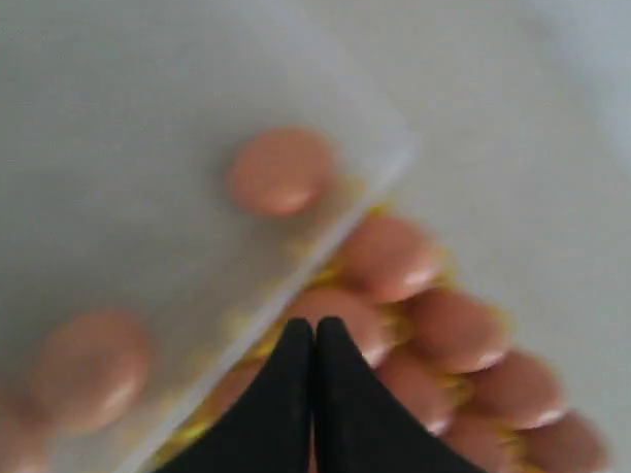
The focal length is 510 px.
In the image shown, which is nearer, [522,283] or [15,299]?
[15,299]

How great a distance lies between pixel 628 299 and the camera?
0.415 metres

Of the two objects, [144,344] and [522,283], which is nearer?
[144,344]

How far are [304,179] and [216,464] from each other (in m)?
0.187

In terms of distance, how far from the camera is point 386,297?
0.797ft

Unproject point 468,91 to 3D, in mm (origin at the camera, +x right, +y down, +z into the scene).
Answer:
(109, -104, 360)

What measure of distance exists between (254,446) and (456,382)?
0.226 m

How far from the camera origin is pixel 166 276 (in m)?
0.256

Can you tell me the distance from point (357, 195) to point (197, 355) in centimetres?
13.0

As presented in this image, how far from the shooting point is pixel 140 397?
0.250 metres

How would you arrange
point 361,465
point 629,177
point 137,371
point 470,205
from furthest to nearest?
point 629,177 > point 470,205 > point 137,371 > point 361,465

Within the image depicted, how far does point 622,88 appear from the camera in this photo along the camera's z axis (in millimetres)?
355

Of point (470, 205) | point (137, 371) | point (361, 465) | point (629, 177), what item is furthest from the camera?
point (629, 177)

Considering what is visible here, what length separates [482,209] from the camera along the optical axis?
355 millimetres

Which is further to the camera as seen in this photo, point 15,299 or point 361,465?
point 15,299

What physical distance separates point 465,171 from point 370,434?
0.996ft

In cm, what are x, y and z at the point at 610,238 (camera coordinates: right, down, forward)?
(23.8, 0.1, 41.2)

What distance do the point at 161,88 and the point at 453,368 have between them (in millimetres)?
205

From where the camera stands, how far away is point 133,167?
0.250 m

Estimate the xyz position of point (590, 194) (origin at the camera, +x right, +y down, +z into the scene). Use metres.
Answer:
(0.219, -0.034, 0.407)

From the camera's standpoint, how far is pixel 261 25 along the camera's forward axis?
28.9cm

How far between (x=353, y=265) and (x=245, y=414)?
0.556 ft

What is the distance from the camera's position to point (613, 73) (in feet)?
1.150
